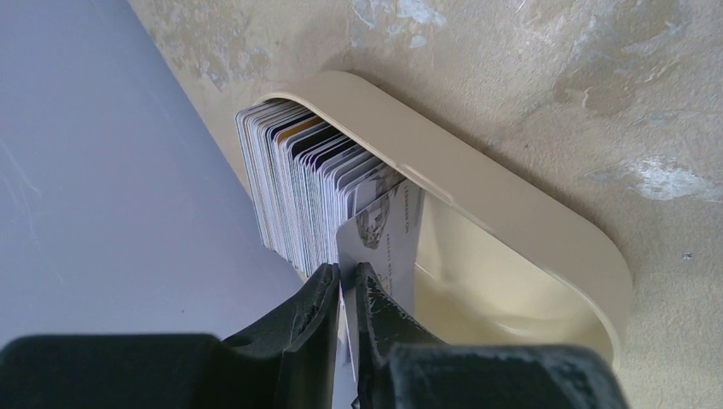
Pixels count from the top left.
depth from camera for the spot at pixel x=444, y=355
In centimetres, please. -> 3.2
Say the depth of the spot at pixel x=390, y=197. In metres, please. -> 0.155
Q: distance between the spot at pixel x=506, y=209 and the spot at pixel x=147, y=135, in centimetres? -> 31.8
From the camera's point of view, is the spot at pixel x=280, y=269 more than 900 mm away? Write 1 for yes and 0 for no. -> 0
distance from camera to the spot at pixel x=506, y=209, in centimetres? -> 13.3
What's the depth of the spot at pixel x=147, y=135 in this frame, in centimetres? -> 32.3
